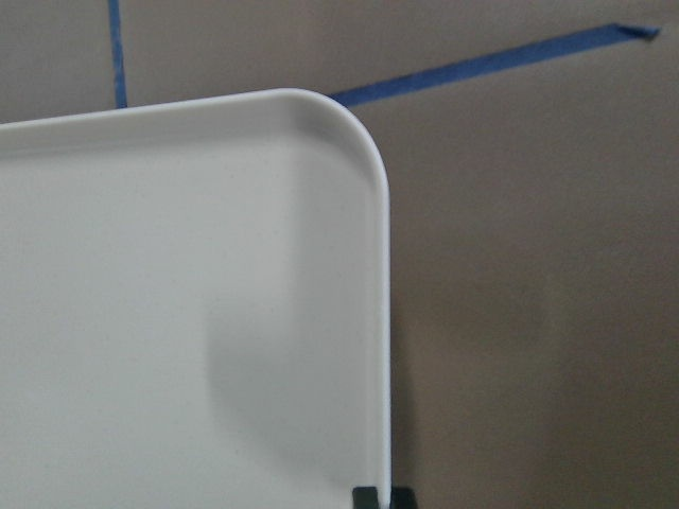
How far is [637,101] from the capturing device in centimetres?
22.1

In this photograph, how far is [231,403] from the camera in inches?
7.56

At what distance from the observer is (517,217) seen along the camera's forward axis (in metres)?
0.24

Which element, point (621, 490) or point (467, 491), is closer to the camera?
point (621, 490)

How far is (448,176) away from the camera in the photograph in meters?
0.26

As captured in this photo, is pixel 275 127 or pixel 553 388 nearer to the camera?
pixel 275 127

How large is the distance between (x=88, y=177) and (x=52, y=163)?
21mm

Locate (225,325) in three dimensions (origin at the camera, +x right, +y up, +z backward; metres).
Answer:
(-0.045, -0.028, -0.193)

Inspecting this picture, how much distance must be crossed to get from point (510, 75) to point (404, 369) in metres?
0.16

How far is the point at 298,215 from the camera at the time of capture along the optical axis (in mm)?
185

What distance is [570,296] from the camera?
231 millimetres

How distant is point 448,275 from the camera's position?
25.4cm

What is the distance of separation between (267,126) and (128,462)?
0.491 ft

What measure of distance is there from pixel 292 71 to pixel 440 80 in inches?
3.57

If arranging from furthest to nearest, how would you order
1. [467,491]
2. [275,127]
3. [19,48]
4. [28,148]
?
[19,48]
[467,491]
[28,148]
[275,127]

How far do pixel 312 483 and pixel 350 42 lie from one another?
227mm

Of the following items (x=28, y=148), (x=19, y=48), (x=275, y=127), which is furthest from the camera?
(x=19, y=48)

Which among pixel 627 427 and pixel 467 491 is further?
pixel 467 491

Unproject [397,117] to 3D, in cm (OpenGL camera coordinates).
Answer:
(3.1, 7.4, -26.7)

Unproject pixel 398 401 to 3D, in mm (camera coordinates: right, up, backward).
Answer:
(31, -80, -263)

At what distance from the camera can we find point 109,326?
0.21 meters

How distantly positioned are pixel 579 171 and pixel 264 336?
6.44 inches

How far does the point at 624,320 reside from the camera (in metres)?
0.22
